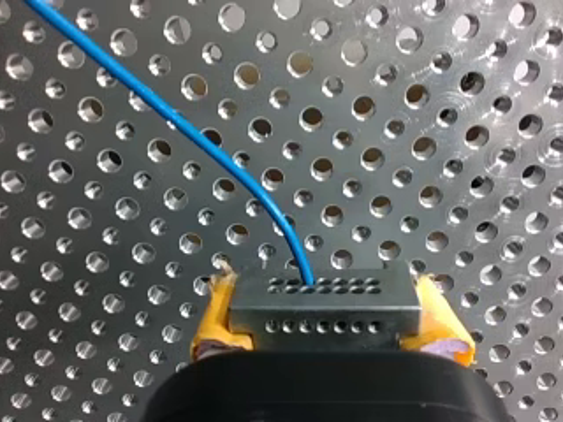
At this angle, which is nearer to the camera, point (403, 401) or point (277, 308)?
point (403, 401)

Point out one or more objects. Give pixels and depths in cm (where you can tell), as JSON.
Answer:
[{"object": "grey connector block", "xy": [324, 305], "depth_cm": 11.9}, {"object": "blue cable", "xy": [206, 145]}]

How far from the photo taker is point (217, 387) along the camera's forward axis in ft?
0.260

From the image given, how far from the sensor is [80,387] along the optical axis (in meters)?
0.246

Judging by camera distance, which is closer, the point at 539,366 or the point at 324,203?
the point at 324,203

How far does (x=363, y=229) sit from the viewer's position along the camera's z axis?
0.711 feet

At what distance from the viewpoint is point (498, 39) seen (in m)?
0.186

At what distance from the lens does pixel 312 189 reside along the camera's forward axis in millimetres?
208

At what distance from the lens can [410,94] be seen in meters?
0.199

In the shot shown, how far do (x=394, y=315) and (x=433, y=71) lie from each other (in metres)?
0.109

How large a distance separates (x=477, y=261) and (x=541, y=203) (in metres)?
0.034

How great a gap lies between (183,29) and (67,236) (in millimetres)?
95

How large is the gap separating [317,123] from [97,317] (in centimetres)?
12.6

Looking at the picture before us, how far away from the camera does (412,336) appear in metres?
0.117

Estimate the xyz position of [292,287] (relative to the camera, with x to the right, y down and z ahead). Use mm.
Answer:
(3, 18, 125)

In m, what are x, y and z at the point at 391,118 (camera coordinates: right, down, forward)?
(0.041, -0.035, 0.197)

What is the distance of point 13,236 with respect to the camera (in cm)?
22.1

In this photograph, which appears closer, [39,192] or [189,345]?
[39,192]
